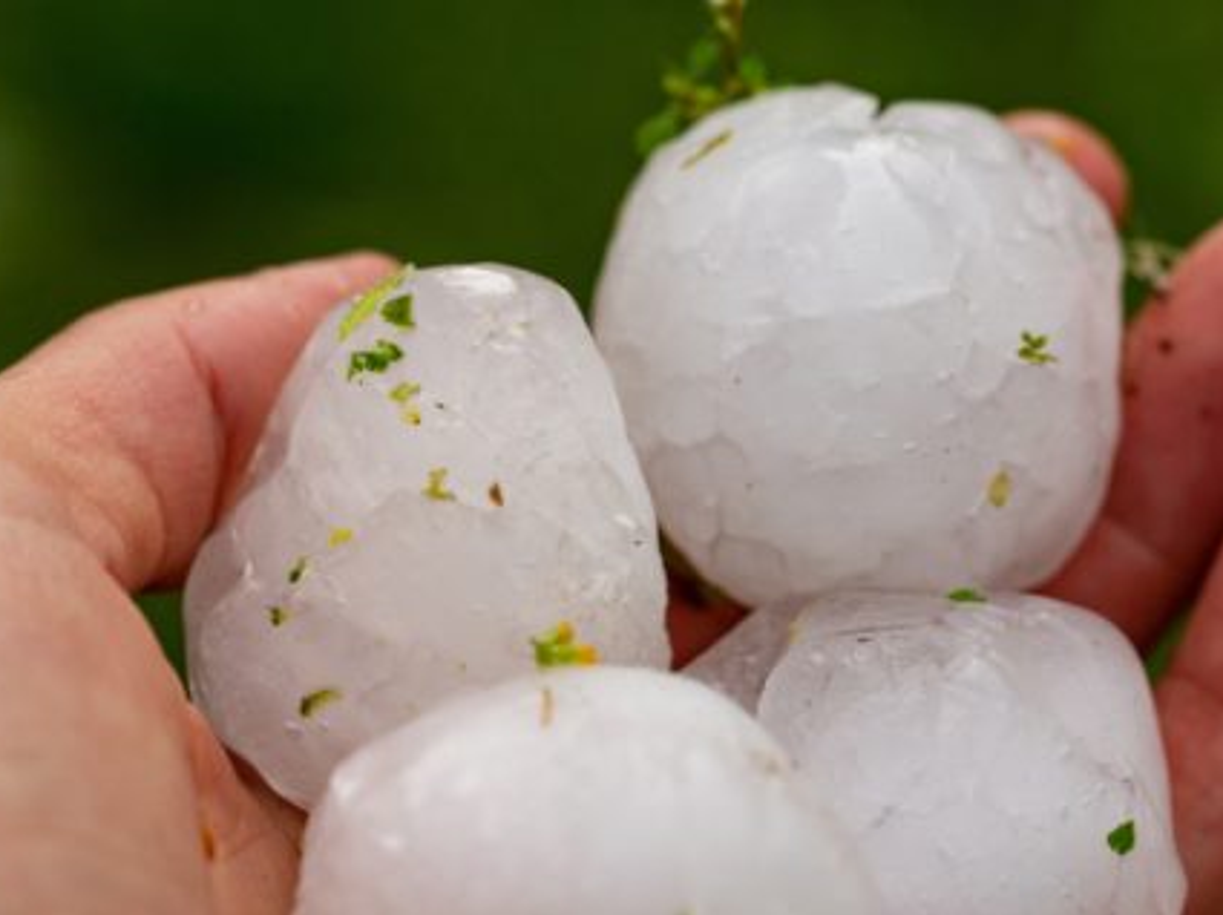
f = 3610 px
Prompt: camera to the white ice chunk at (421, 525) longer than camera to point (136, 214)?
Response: no

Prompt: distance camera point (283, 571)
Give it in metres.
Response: Depth: 0.320 m.

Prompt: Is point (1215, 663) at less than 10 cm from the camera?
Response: no

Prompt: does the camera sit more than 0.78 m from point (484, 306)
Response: no

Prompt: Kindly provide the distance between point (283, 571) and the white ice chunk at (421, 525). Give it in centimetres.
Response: That's roughly 1.4 cm.

